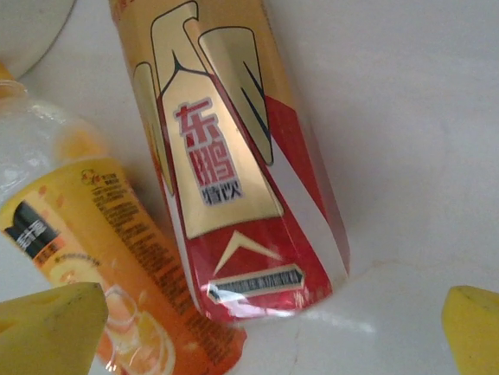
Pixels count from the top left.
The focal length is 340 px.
Operator check: the orange-labelled bottle seen at [89, 230] left or right of TCP? Reply in plain English.
left
what correction lines the end effector up with the gold-and-red labelled bottle seen at [228, 170]? horizontal and vertical
Reply in plain English.
Approximately 16 millimetres to the left and 22 millimetres up.
How deep is the gold-and-red labelled bottle seen at [228, 170] relative to the fingertips, in the gripper's pointing direction? Reply in plain English.
37 millimetres ahead.
What's the camera's distance to the orange-labelled bottle seen at [89, 230]? Reply in plain English.
152 millimetres from the camera.
